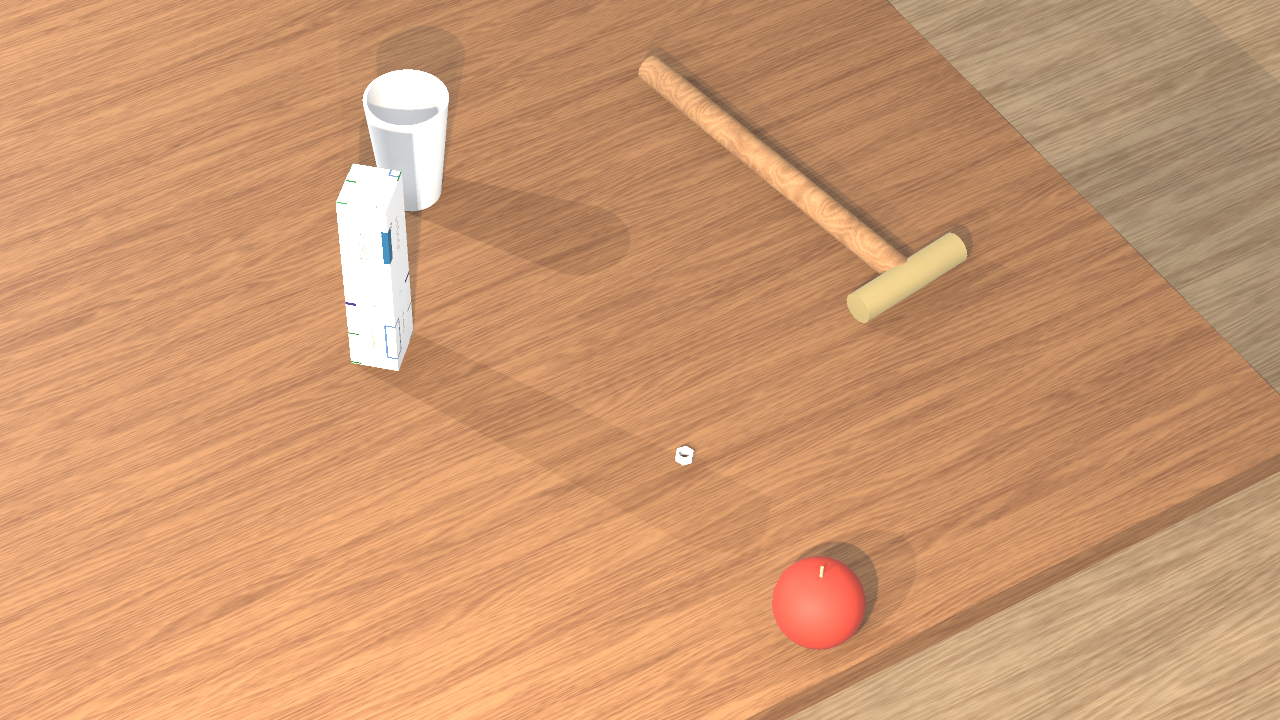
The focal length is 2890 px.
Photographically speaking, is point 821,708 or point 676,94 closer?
point 676,94

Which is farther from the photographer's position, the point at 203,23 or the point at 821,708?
the point at 821,708

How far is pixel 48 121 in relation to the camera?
98.28 inches

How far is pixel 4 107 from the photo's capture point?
250.8cm

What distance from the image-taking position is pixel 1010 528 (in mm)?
2203

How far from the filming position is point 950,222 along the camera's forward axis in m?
2.424

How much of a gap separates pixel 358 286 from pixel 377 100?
0.217 metres

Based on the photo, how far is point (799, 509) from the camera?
221.4 centimetres

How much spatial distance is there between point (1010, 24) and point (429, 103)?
133.3 cm

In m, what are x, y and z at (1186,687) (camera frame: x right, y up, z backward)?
(0.546, -0.327, -2.889)

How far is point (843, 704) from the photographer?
113.03 inches

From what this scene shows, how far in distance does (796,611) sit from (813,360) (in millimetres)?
296

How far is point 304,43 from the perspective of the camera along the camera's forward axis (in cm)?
256.7

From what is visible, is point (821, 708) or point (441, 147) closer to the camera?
point (441, 147)

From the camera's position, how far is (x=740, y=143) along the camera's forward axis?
8.048 feet

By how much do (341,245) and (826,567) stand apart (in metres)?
0.449

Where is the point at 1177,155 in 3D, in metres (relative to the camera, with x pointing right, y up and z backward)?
(0.633, 0.241, -3.405)
